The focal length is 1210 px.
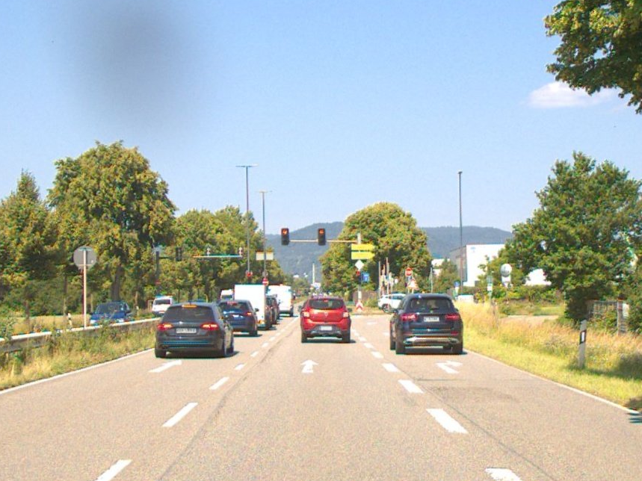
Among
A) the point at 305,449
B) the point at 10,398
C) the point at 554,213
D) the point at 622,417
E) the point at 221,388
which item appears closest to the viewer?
the point at 305,449

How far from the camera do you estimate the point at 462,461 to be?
11265 mm

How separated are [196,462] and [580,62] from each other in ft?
41.4

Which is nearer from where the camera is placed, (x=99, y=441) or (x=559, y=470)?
(x=559, y=470)

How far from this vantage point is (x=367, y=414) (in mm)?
15631

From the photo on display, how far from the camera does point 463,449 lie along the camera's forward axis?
1224 cm

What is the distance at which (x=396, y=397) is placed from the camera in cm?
1858

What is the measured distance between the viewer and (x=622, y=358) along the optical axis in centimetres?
2657

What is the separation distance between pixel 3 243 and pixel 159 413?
6092 cm

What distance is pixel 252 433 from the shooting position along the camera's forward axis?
44.7 feet

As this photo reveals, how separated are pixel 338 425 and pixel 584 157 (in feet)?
180

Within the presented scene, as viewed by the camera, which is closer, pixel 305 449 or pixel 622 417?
pixel 305 449

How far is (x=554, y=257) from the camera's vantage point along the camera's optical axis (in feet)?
213

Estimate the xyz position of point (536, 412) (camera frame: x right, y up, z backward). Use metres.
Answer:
(2.92, -2.21, -16.14)

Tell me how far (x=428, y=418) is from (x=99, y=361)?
14774 mm

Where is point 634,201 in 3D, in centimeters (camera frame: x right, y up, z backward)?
(1704, 204, -6528)

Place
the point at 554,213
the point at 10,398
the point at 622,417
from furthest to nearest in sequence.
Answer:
1. the point at 554,213
2. the point at 10,398
3. the point at 622,417

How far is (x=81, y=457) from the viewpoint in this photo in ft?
37.7

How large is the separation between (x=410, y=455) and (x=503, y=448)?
4.05 feet

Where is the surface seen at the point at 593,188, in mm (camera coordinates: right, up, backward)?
(14539, 2628, -64226)

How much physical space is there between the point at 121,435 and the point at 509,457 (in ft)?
14.6

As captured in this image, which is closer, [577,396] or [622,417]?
[622,417]

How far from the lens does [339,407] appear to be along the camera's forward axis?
16.8m
